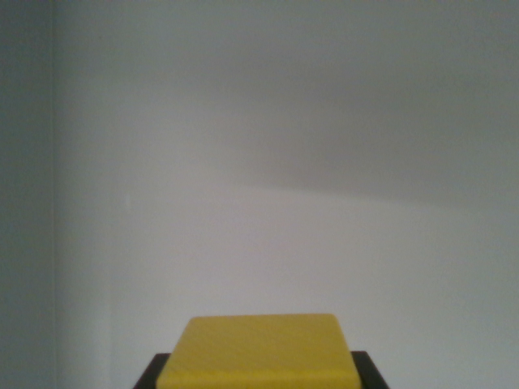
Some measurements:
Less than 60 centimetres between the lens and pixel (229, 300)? yes
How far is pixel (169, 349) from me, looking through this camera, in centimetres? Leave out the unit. 29.8
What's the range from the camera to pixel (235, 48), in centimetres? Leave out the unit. 28.5
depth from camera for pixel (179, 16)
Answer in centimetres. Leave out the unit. 28.5
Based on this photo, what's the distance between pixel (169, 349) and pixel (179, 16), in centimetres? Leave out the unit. 19.5
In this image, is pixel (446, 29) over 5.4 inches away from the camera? yes
